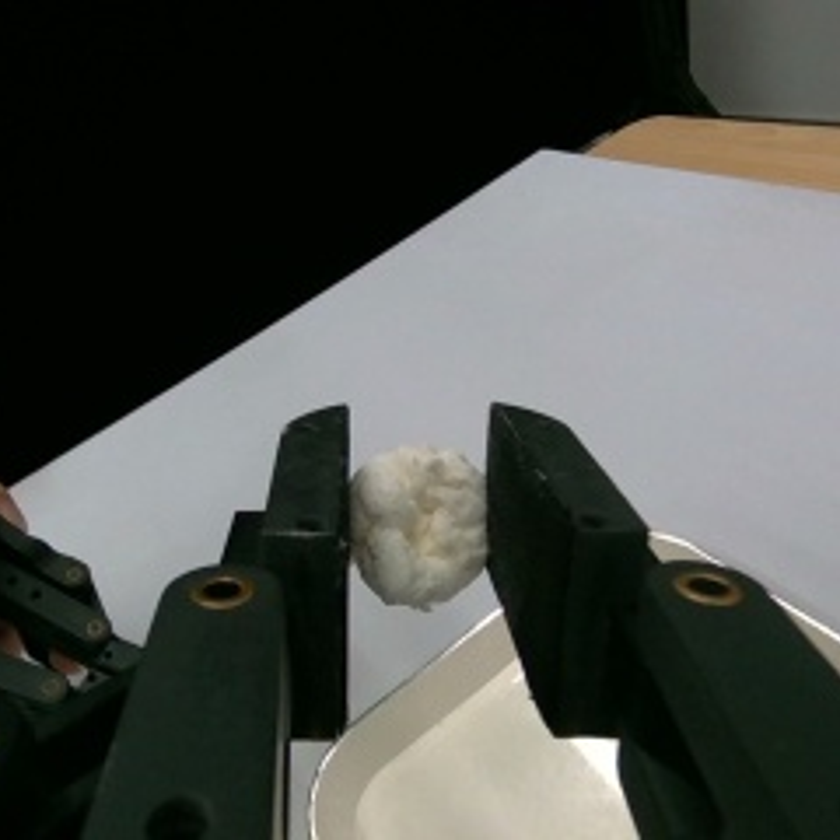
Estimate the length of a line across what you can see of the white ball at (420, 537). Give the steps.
Real size ≈ 2.1 cm
Edge pixels: (420, 446), (420, 610)
Size in pixels = 610 − 446 = 164 px
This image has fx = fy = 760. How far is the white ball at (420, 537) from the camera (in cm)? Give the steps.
Depth = focal length × real size ÷ size in pixels = 760 × 2.1 ÷ 164 = 9.7 cm
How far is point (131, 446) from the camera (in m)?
0.498
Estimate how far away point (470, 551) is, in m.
0.092
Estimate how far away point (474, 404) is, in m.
0.381
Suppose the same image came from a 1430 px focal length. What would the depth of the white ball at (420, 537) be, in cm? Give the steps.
Depth = focal length × real size ÷ size in pixels = 1430 × 2.1 ÷ 164 = 18.3 cm
